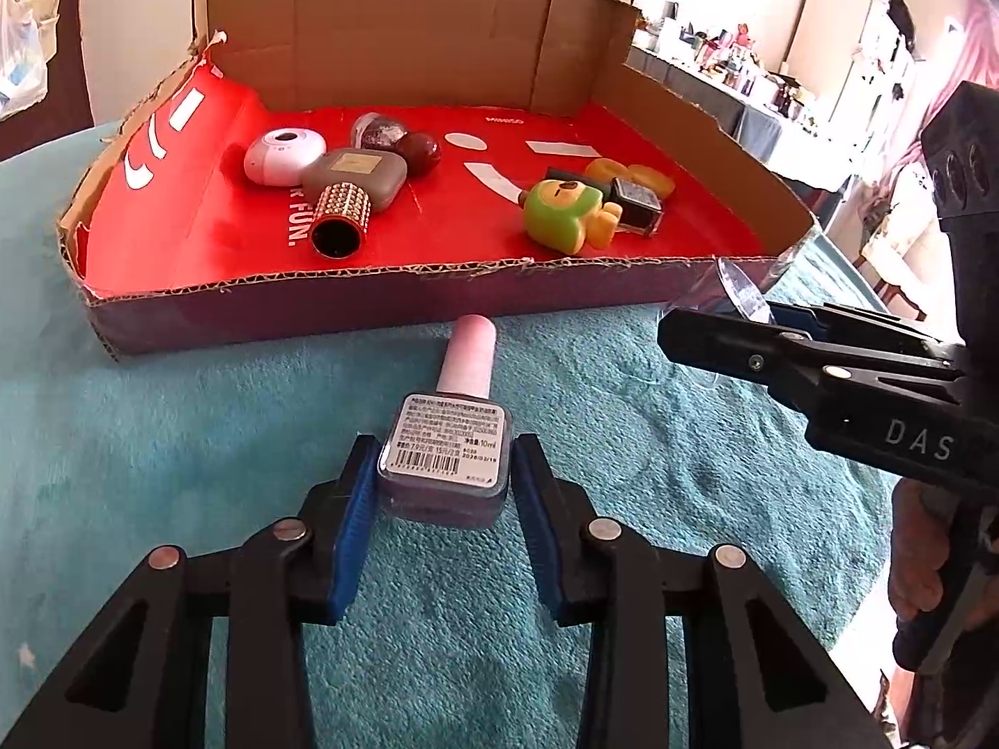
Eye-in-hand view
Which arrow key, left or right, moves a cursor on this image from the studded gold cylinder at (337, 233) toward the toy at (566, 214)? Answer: Right.
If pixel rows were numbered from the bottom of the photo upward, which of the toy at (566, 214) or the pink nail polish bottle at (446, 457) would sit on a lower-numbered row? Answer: The pink nail polish bottle.
